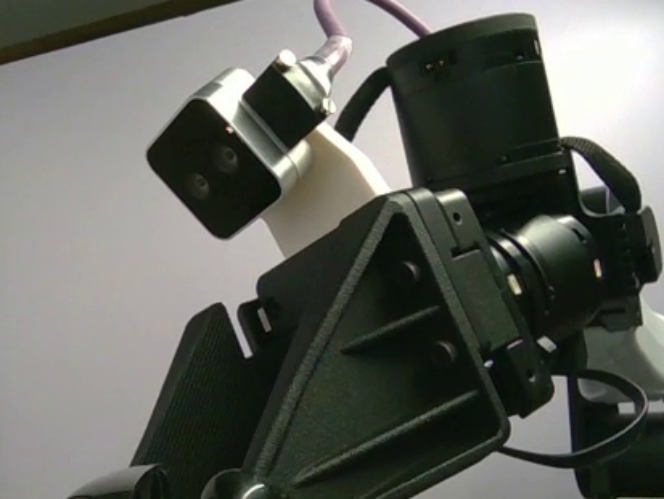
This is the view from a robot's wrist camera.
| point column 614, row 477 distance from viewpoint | 49.4 centimetres |
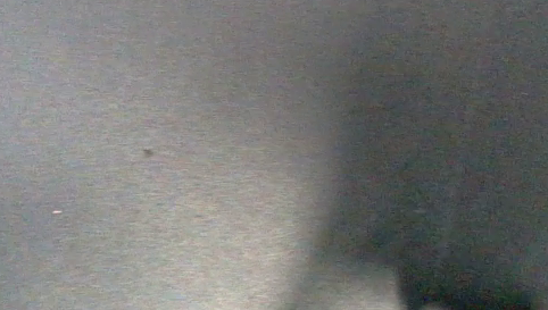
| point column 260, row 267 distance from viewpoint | 11.8 centimetres |
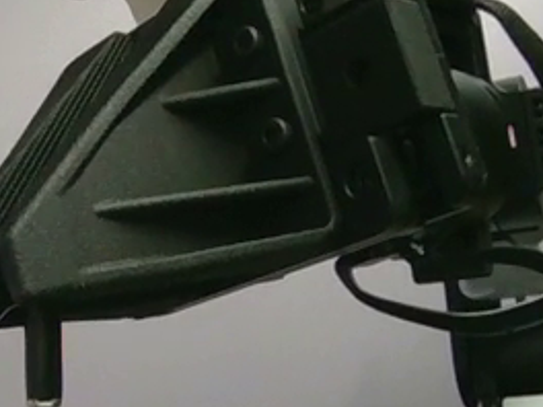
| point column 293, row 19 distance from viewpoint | 19.8 centimetres |
